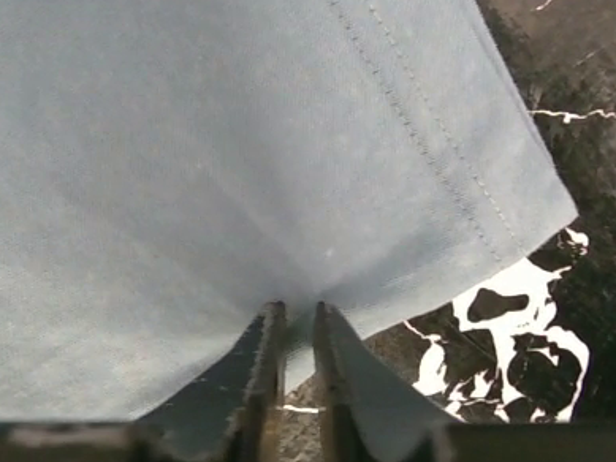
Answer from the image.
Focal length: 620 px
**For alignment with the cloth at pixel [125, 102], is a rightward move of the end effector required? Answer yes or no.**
no

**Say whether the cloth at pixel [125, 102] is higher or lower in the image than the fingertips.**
higher

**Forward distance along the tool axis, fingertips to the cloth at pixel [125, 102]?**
roughly 0.021 m

